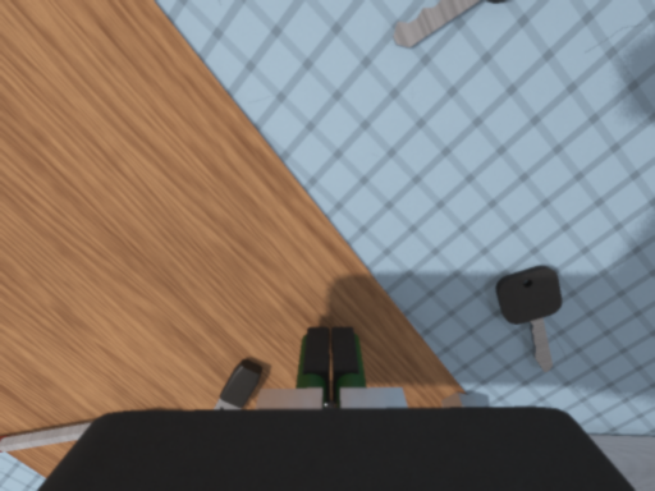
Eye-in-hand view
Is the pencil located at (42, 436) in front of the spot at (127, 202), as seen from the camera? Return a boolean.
false

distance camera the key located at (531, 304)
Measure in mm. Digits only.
136

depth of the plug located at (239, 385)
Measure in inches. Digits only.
6.0

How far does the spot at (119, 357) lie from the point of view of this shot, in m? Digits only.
0.159

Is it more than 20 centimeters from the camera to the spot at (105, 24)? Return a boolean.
false

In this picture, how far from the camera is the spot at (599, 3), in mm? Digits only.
100

